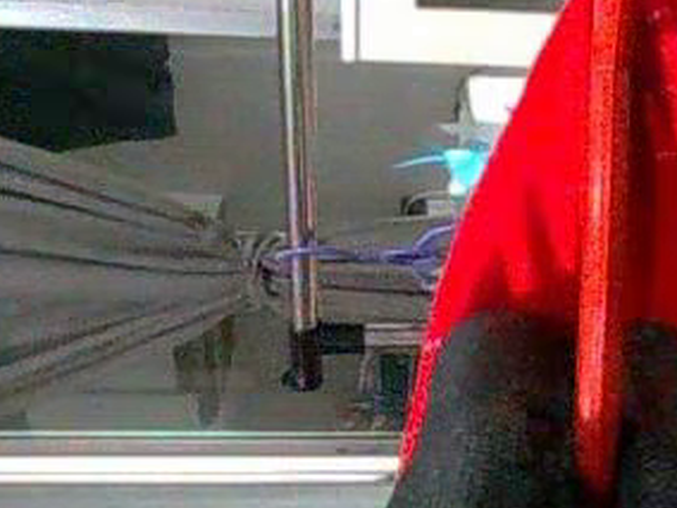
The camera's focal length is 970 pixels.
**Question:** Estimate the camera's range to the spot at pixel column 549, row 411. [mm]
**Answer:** Around 70 mm

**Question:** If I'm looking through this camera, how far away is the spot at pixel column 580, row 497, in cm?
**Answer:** Around 7 cm

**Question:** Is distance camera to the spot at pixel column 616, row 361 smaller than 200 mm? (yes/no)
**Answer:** Yes

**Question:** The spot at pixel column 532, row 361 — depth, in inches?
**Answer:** Around 3 in

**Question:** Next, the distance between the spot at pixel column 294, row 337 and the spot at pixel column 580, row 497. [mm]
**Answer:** Around 808 mm

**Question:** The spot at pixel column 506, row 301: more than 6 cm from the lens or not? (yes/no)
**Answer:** Yes

